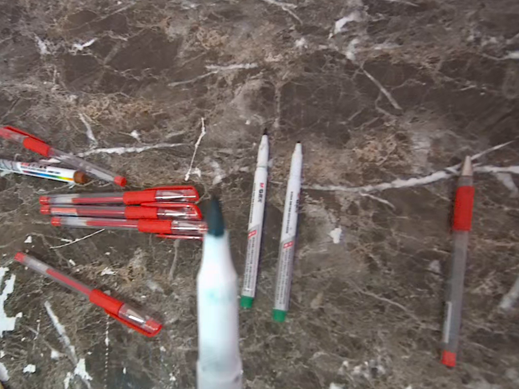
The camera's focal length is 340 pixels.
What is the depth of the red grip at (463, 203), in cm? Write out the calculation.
Physical size: about 2.9 cm
Edge pixels: (461, 230), (465, 186)
Size in the image = sqrt((465 - 461)^2 + (230 - 186)^2) = 44 px
Depth = focal length * physical size / size in the image = 340 * 2.9 / 44 = 22.4 cm
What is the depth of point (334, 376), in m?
0.236
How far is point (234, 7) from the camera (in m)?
0.320
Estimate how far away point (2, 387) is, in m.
0.282
